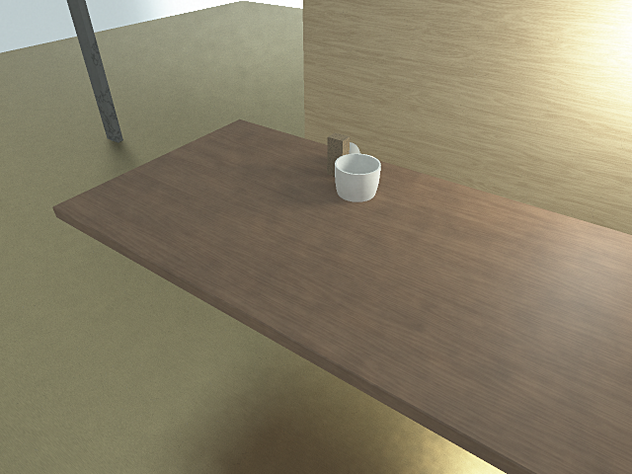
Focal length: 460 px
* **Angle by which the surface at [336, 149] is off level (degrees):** 90°
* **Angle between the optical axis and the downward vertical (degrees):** 53°
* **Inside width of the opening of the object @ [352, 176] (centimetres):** 9.2 cm
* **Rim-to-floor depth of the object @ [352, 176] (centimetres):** 6.5 cm
